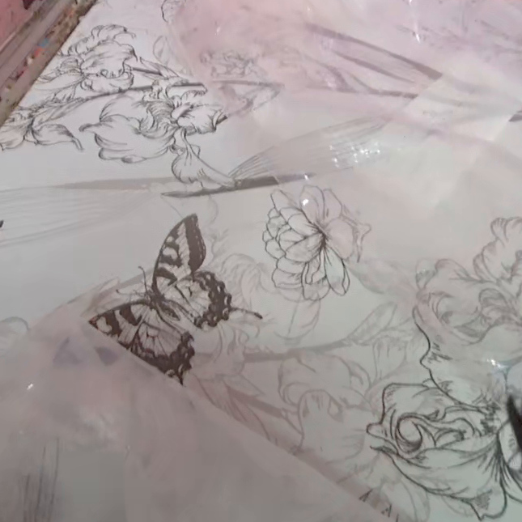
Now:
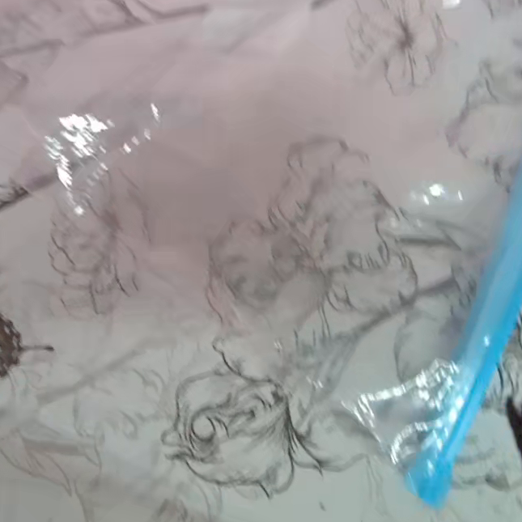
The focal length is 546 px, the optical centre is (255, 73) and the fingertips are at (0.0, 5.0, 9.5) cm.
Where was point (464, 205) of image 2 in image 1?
out of view
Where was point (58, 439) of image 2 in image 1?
[262, 397]
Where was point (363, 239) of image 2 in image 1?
out of view
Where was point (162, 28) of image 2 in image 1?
[373, 100]
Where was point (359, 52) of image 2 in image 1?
out of view
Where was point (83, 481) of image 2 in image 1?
[285, 444]
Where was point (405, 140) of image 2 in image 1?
out of view
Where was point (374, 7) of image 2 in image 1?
out of view
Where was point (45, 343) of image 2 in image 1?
[255, 310]
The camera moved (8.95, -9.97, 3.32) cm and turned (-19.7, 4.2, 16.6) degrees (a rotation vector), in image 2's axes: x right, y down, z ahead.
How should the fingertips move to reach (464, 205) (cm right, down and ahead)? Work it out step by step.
In image 1: out of view, so can't triangulate
Depth ≈ 24.4 cm
Right of the camera ≈ 9.4 cm
Down from the camera ≈ 5.5 cm
Offset = (right, down, depth) − fingertips = (9.4, 5.5, 24.4) − (0.0, 5.0, 9.5) = (9.4, 0.5, 14.9) cm
If I closed now, would that point be between the fingertips? no
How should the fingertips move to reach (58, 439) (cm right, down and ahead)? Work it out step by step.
In image 1: (262, 397)
Lens distortion: small
Without the rotation = (262, 397) rotated by (19.7, -4.2, -16.6) degrees = (279, 173)
Shift in y = 173 − 439 = -266 px
Pixels from centre = 173 − 73 = 100 px
Depth = (focal length × move down − pixels from centre × move ahead) ÷ shift = (546 × (-9.97) − 100 × 3.32) ÷ (-266) = (-5443.62 − 332) ÷ (-266) = -5775.62 ÷ (-266) = 21.7 cm
Right of the camera ≈ -7.8 cm
Down from the camera ≈ 13.6 cm
Offset = (right, down, depth) − fingertips = (-7.8, 13.6, 21.7) − (0.0, 5.0, 9.5) = (-7.8, 8.6, 12.2) cm
If I closed now, would that point be between the fingertips? no
